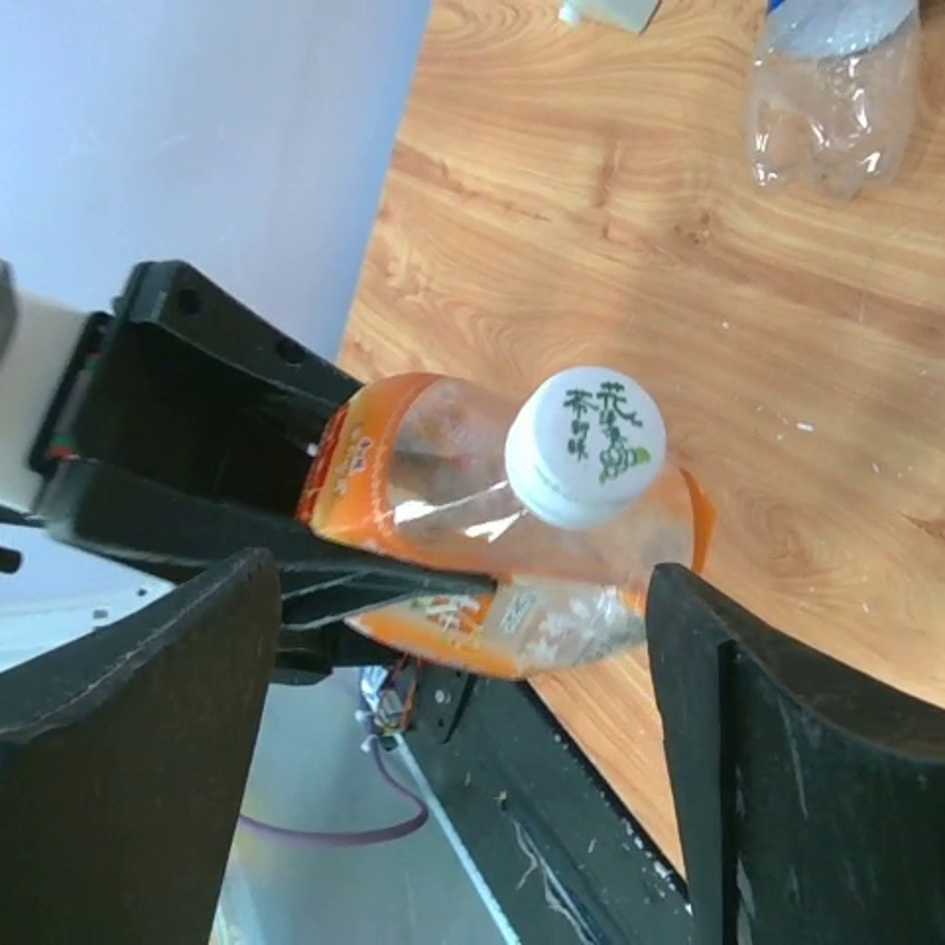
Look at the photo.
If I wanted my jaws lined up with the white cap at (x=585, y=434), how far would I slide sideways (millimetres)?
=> 24 mm to the right
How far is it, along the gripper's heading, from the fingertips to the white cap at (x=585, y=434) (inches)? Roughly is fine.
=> 1 in
